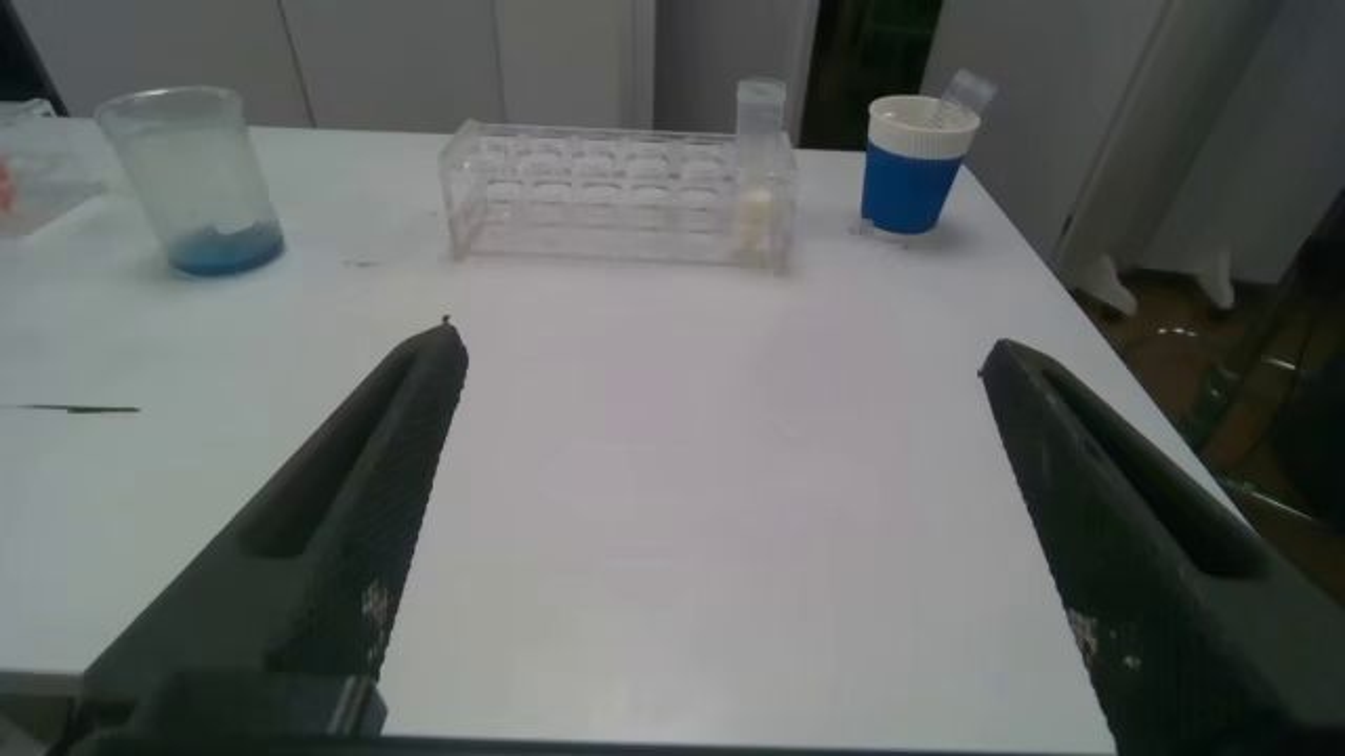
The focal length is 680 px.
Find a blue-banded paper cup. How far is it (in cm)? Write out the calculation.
Pixel: (917, 150)
Endpoints: (913, 233), (926, 97)
Size in pixels = √((926 − 913)² + (233 − 97)²) = 137 px
True size ≈ 10.2 cm
Depth = focal length × true size ÷ size in pixels = 680 × 10.2 ÷ 137 = 50.6 cm
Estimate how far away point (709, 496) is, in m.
0.33
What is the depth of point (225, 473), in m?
0.33
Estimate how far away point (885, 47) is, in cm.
259.2
